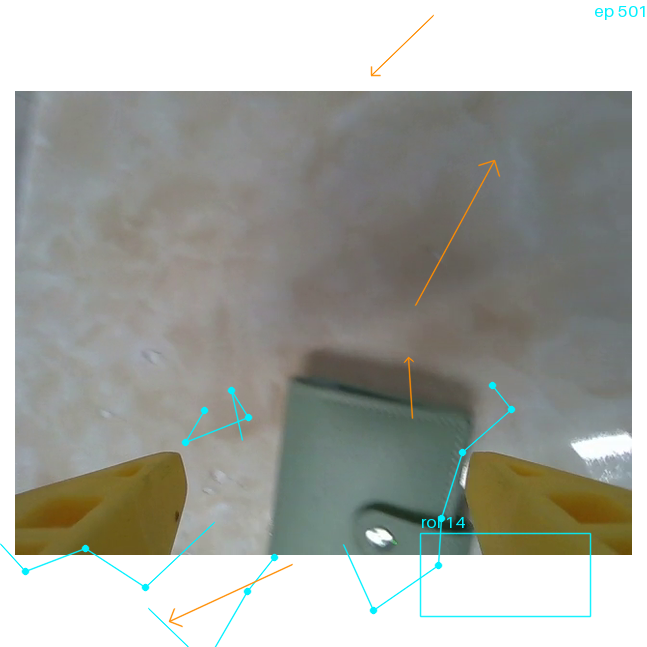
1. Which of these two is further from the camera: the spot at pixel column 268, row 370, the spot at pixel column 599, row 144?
The spot at pixel column 268, row 370 is further away.
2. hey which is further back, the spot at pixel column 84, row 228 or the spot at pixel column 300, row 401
The spot at pixel column 84, row 228 lies farther out.
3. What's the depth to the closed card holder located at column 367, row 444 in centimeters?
Around 15.3 cm.
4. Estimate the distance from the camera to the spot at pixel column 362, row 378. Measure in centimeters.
Roughly 16.7 cm.
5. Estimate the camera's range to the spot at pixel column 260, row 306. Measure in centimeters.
It's roughly 18.1 cm from the lens.
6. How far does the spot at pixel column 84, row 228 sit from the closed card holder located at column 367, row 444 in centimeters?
I'd say 19.8 cm.
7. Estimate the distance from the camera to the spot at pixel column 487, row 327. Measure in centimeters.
The spot at pixel column 487, row 327 sits about 14.8 cm away.
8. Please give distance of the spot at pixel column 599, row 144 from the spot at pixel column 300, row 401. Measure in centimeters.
Best guess: 14.6 cm.
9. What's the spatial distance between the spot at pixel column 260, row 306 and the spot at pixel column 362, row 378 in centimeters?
5.9 cm
